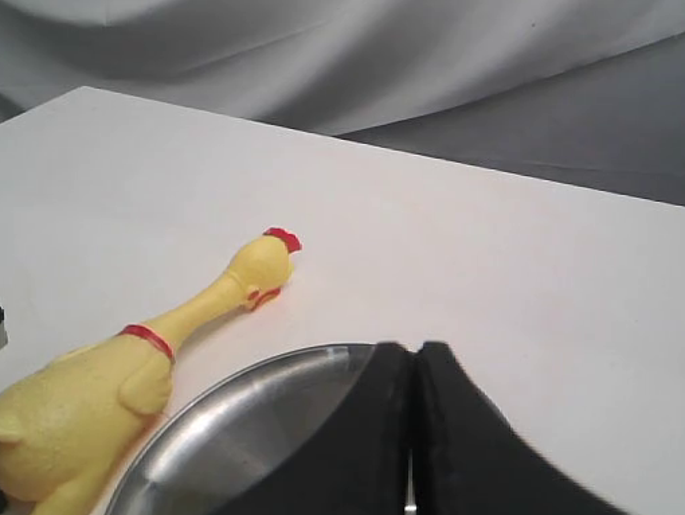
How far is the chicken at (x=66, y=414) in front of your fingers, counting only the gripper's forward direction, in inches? roughly 9.8 inches
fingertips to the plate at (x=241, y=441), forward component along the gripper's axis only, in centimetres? roughly 28.7 centimetres
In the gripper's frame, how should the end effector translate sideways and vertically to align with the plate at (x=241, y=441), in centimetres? left 11.0 centimetres and down 22.2 centimetres
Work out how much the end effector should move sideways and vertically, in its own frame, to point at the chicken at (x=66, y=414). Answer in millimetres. left 204 millimetres and down 170 millimetres
